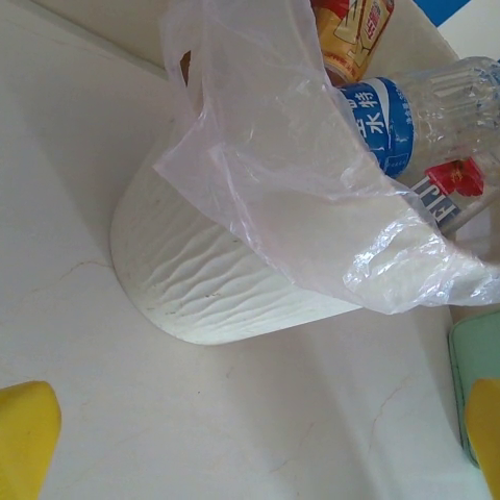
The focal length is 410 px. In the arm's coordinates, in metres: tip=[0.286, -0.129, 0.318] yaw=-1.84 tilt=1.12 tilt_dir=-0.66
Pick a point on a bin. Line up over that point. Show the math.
Bin: at (223, 281)
Spot straight below the gripper: (6, 462)
Gap right in the picture ≈ 0.088 m
Gap up in the picture ≈ 0.117 m
Picture right, in the arm's axes = (cos(yaw), sin(yaw)) = (cos(-1.84), sin(-1.84)) = (-0.266, -0.964)
Picture up, in the arm's axes = (-sin(yaw), cos(yaw)) = (0.964, -0.266)
Move = gap right * picture right + gap up * picture up = 0.088 * (-0.266, -0.964) + 0.117 * (0.964, -0.266) = (0.089, -0.116) m
Target = tip + move = (0.286, -0.129) + (0.089, -0.116) = (0.375, -0.245) m
Distance to move = sqrt(0.089^2 + (-0.116)^2) = 0.146 m
Lined up before moving (within 0.02 m)? 0.146 >= 0.02, so no
